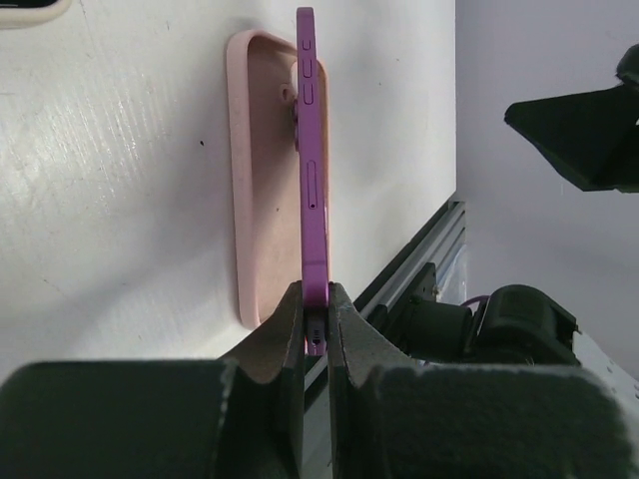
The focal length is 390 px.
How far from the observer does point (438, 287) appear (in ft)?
1.683

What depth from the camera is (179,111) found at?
6.25 inches

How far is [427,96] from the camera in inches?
17.02

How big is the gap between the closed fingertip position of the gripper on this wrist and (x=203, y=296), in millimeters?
61

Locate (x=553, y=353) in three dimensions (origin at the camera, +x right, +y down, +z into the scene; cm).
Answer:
(19.0, 8.8, 31.7)

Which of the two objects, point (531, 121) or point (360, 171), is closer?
point (531, 121)

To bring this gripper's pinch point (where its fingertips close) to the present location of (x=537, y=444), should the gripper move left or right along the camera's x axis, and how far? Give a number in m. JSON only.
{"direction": "right", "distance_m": 0.018}

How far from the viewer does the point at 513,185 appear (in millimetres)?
593

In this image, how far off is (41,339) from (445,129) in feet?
1.623

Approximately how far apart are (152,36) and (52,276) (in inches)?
3.70

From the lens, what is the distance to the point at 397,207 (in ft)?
1.258

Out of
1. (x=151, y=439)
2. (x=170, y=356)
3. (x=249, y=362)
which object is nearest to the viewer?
(x=151, y=439)

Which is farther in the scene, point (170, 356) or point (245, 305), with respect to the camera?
point (245, 305)

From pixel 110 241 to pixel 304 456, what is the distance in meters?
0.201

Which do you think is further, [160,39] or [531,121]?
[531,121]

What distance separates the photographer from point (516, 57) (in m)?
0.527

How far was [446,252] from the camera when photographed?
0.564 metres

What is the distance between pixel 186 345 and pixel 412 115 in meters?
0.324

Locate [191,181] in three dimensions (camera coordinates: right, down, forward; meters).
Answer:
(-0.056, -0.028, 0.167)

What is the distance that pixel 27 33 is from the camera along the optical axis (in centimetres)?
11.2

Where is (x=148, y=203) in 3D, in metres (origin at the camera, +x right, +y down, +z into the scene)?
(-0.067, -0.017, 0.151)

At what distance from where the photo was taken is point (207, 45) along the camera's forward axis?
168 millimetres

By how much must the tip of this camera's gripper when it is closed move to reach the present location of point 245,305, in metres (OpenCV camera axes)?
(-0.037, 0.013, 0.050)

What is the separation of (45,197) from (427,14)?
1.384 feet

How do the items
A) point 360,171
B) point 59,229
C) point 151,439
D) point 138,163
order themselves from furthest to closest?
1. point 360,171
2. point 138,163
3. point 59,229
4. point 151,439

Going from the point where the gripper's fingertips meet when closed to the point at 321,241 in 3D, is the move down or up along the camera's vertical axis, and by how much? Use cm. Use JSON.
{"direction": "up", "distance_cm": 1.8}

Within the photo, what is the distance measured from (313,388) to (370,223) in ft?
0.463
